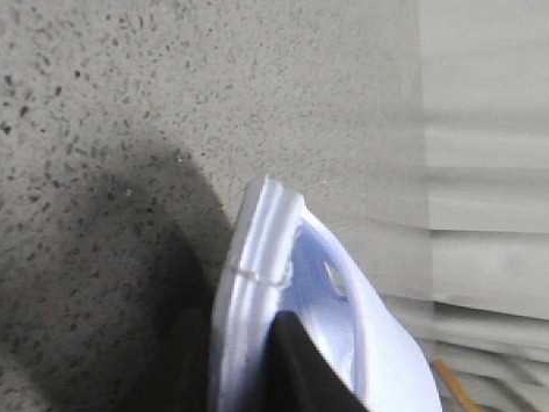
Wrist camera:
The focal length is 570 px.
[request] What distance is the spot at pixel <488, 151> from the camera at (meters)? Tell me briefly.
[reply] Along the camera's viewing axis, the spot at pixel <488, 151> is 0.697 meters out.
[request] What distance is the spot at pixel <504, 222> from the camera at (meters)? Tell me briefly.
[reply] Along the camera's viewing axis, the spot at pixel <504, 222> is 0.780 meters out.
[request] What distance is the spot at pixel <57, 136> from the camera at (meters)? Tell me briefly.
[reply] Along the camera's viewing axis, the spot at pixel <57, 136> is 0.139 meters out.
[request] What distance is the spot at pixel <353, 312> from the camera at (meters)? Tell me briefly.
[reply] Along the camera's viewing axis, the spot at pixel <353, 312> is 0.162 meters out.
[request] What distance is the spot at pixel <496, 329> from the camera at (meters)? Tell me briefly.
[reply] Along the camera's viewing axis, the spot at pixel <496, 329> is 1.000 meters out.
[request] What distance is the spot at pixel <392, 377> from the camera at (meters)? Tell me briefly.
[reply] Along the camera's viewing axis, the spot at pixel <392, 377> is 0.159 meters out.
